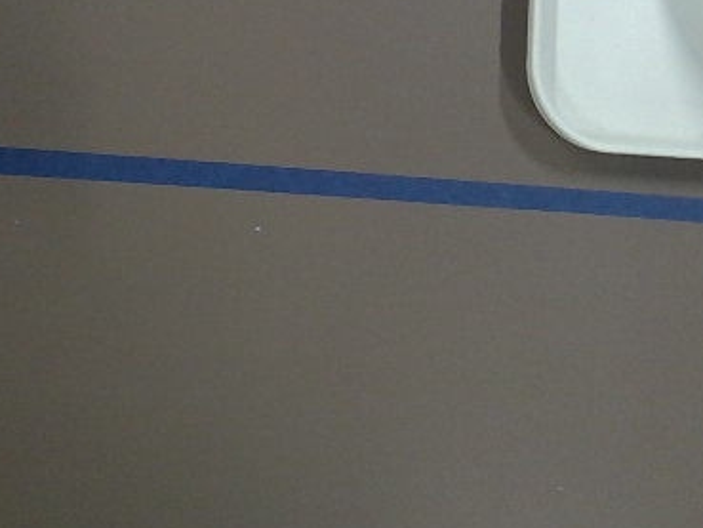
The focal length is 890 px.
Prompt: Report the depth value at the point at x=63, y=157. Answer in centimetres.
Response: 32.3

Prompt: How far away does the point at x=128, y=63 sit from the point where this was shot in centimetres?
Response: 32.8

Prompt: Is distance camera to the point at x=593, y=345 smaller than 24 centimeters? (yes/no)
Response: No.

